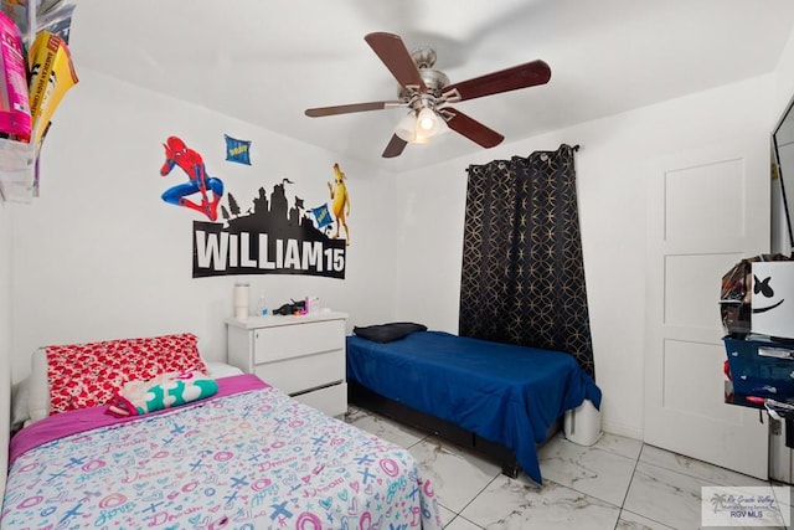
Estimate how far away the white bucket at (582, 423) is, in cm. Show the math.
Edges: (584, 400), (585, 446)
Physical size ≈ 33.4 cm
Size in pixels = √((585 − 584)² + (446 − 400)²) = 46 px
Focal length ≈ 350 px
Depth = focal length × physical size ÷ size in pixels = 350 × 33.4 ÷ 46 = 254.1 cm
